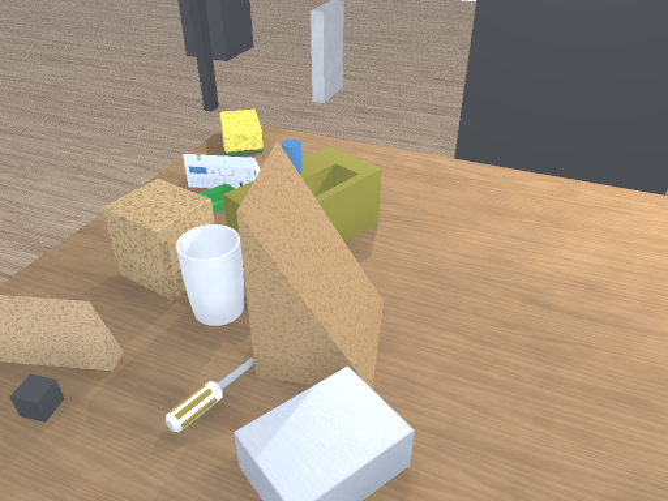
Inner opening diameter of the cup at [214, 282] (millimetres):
55
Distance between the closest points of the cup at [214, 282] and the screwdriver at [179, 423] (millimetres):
63
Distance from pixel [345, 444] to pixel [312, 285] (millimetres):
129
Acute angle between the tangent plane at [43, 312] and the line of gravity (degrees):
0
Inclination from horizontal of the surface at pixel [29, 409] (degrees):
90
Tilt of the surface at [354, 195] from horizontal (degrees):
90
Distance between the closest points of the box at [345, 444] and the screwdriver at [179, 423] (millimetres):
56
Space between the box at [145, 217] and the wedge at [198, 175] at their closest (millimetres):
134
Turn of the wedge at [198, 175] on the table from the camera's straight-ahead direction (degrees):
83
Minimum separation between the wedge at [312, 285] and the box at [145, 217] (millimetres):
91
